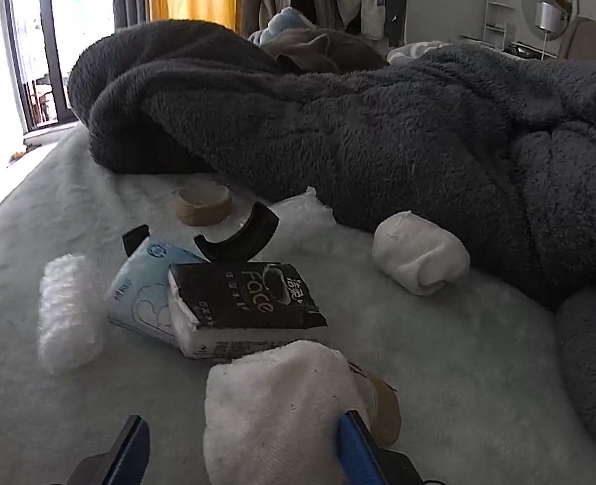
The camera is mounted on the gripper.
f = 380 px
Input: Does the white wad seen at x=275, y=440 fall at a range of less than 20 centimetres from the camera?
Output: Yes
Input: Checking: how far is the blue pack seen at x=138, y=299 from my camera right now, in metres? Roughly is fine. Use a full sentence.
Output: Along the camera's viewing axis, the blue pack seen at x=138, y=299 is 0.17 metres out.
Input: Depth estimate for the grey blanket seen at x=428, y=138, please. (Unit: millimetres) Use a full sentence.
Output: The grey blanket seen at x=428, y=138 has a depth from the camera of 302 millimetres.
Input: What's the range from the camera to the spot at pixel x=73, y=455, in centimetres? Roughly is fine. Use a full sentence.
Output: From the viewpoint of this photo, the spot at pixel x=73, y=455 is 12 centimetres away.
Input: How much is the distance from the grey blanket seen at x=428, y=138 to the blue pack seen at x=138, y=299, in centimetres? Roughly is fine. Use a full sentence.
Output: Measured in 3D, the distance from the grey blanket seen at x=428, y=138 to the blue pack seen at x=138, y=299 is 26 centimetres.
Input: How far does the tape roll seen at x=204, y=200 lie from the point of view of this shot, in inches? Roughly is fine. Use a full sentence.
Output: The range from the camera to the tape roll seen at x=204, y=200 is 12 inches.
